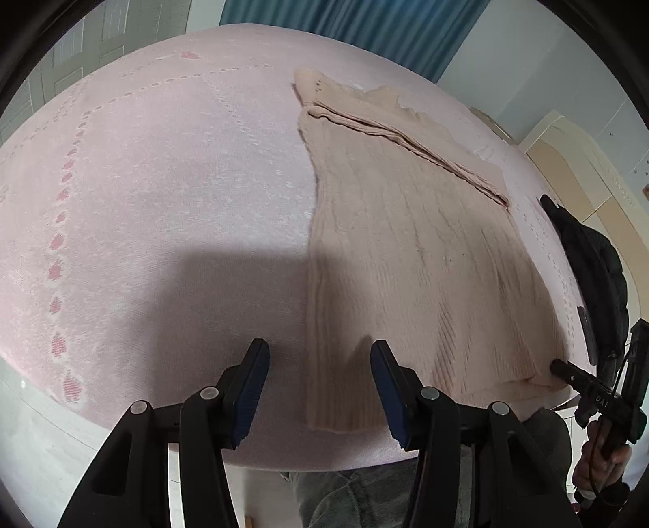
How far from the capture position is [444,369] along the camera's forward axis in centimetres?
14.0

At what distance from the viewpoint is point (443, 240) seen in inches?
7.89

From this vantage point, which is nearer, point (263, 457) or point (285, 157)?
point (263, 457)

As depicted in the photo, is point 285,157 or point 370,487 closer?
point 370,487

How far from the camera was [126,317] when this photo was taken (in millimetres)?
97

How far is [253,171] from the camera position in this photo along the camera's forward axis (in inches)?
6.71

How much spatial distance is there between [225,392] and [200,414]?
0.013 meters

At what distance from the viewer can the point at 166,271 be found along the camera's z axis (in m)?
0.116

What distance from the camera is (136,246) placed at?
115mm

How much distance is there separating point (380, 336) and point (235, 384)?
0.087 metres

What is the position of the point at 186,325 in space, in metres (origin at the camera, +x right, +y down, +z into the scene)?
(-0.066, 0.022, 0.109)

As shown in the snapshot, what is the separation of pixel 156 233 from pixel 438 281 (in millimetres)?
195

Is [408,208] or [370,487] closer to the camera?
[370,487]

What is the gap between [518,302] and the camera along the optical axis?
20.5 centimetres

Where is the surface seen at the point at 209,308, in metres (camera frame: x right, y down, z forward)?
(-0.056, 0.014, 0.117)

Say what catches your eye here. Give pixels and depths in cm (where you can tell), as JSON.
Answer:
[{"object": "pink bedspread", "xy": [162, 195], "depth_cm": 13.6}, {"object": "black jacket", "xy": [592, 260]}, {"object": "beige ribbed knit sweater", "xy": [410, 243], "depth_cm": 18.3}]

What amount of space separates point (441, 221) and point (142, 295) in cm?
24.2

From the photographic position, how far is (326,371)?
12.0 cm
